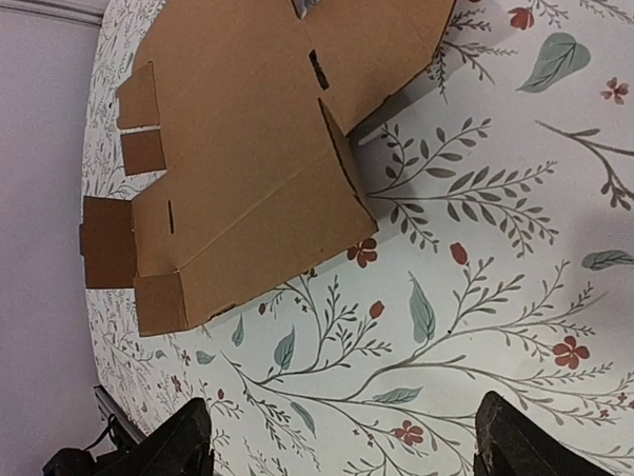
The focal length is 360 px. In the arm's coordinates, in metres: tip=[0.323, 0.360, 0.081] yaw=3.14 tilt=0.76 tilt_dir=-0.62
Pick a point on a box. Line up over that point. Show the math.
Box: pixel (244, 93)
Going straight down, the gripper lands at: (440, 347)
Offset right in the image ~ -0.125 m
Offset up in the image ~ 0.143 m
Image right, in the arm's axes = (cos(yaw), sin(yaw)) = (cos(3.14), sin(3.14)) = (-1.000, 0.002)
Image up, in the arm's axes = (-sin(yaw), cos(yaw)) = (-0.002, -1.000)
Move = offset right * image right + offset up * image up = -0.125 * (-1.000, 0.002) + 0.143 * (-0.002, -1.000) = (0.125, -0.143) m
Target = tip + move = (0.323, 0.360) + (0.125, -0.143) = (0.448, 0.217) m
Length of the move = sqrt(0.125**2 + (-0.143)**2) = 0.190 m
Lined up before the move (within 0.02 m)? 0.190 >= 0.02, so no
